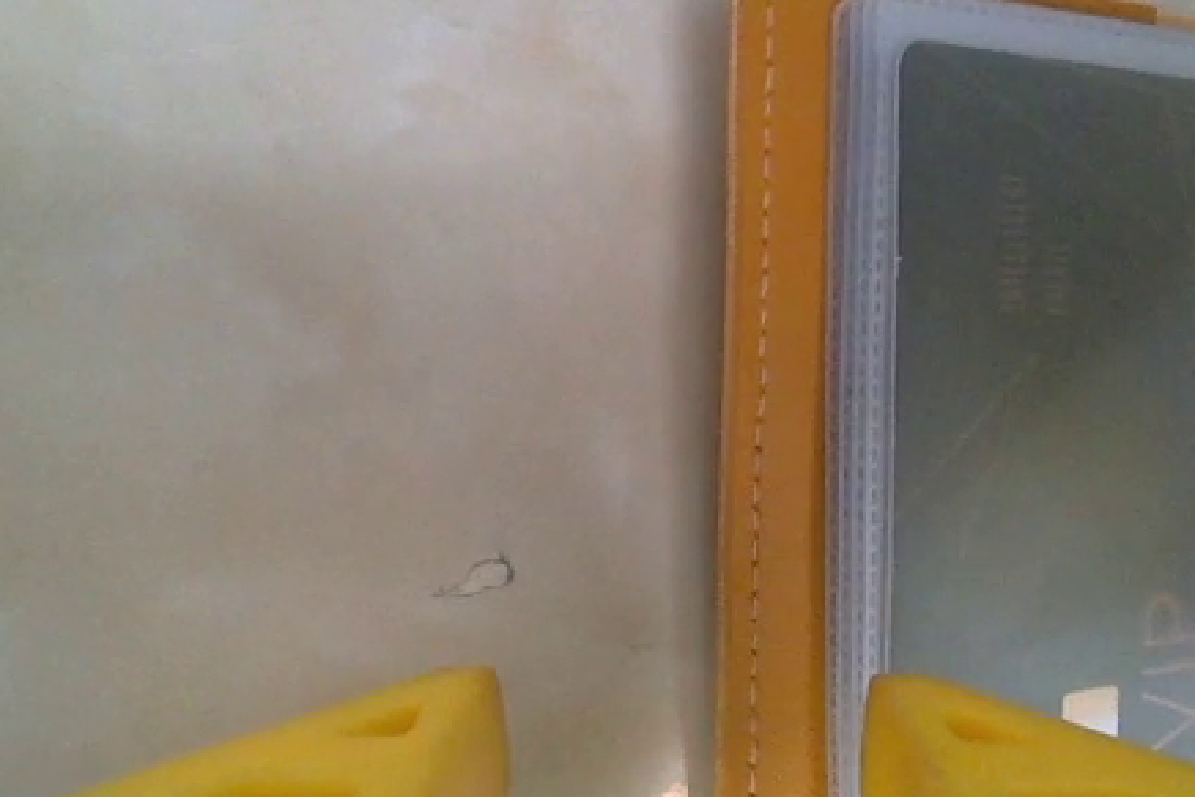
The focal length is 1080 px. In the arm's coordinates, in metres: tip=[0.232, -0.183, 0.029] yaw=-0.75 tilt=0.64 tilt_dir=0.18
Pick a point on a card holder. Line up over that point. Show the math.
Card holder: at (763, 488)
Where the gripper would land: (614, 676)
Gap right in the picture ≈ 0.013 m
Gap up in the picture ≈ 0.019 m
Picture right, in the arm's axes = (cos(yaw), sin(yaw)) = (cos(-0.75), sin(-0.75)) = (0.732, -0.682)
Picture up, in the arm's axes = (-sin(yaw), cos(yaw)) = (0.682, 0.732)
Move = gap right · picture right + gap up · picture up = 0.013 · (0.732, -0.682) + 0.019 · (0.682, 0.732) = (0.022, 0.005) m
New position = tip + move = (0.232, -0.183) + (0.022, 0.005) = (0.254, -0.178) m
Distance to move = √(0.022² + 0.005²) = 0.023 m
Lined up before moving (within 0.02 m)? 0.023 ≥ 0.02, so no
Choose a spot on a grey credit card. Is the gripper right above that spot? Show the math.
Grey credit card: at (1064, 379)
Where the gripper would land: (614, 676)
Gap right in the picture ≈ 0.047 m
Gap up in the picture ≈ 0.030 m
Picture right, in the arm's axes = (cos(yaw), sin(yaw)) = (cos(-0.75), sin(-0.75)) = (0.732, -0.682)
Picture up, in the arm's axes = (-sin(yaw), cos(yaw)) = (0.682, 0.732)
Move = gap right · picture right + gap up · picture up = 0.047 · (0.732, -0.682) + 0.030 · (0.682, 0.732) = (0.055, -0.010) m
New position = tip + move = (0.232, -0.183) + (0.055, -0.010) = (0.287, -0.193) m
Distance to move = √(0.055² + (-0.010)²) = 0.056 m
Lined up (within 0.02 m)? 0.056 ≥ 0.02, so no
